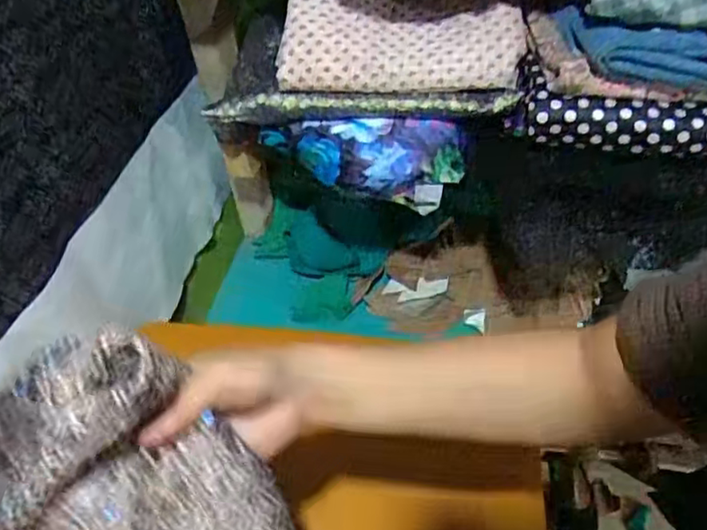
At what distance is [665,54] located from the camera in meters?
0.544

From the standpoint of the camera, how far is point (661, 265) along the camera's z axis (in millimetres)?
695

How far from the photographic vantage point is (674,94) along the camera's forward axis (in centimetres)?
57.1

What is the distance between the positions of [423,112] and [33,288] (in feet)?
1.386

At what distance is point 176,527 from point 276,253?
0.606 metres

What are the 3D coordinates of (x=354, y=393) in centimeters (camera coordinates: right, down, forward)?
(0.0, 7.9, 39.5)

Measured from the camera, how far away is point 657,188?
24.31 inches

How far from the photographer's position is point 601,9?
53.4cm

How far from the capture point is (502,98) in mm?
638

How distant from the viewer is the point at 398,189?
2.260 feet

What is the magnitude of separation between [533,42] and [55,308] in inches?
22.04

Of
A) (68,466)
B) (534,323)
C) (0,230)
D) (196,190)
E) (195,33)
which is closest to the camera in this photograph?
(68,466)

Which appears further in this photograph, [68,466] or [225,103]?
[225,103]

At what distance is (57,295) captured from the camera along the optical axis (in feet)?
2.226

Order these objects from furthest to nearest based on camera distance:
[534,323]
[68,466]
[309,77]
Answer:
[534,323] → [309,77] → [68,466]

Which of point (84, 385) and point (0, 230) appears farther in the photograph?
point (0, 230)

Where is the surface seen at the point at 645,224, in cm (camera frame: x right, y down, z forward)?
(29.7, -4.1, 65.6)

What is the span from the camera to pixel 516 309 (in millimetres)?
861

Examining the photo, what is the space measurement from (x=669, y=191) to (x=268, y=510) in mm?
479

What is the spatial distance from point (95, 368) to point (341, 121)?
0.433 meters

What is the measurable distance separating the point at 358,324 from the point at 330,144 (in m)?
0.291

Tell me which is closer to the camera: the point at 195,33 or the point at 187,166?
the point at 195,33

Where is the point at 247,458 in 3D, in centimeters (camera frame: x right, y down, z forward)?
(-6.2, 11.2, 37.5)
